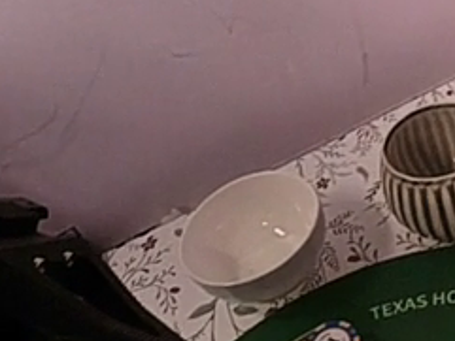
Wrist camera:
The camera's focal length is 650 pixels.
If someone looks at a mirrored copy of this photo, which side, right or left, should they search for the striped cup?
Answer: Left
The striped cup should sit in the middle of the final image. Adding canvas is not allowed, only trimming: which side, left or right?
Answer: Left
